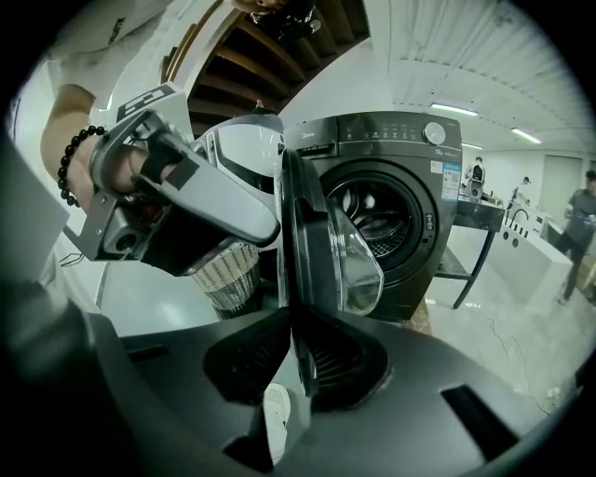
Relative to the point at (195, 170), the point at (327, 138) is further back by 32.3 cm.
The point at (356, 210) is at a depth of 85.1 cm.
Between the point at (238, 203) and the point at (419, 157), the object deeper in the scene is the point at (419, 157).
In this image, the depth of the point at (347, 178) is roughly 42.0 cm.
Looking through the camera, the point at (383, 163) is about 35.0 cm away.
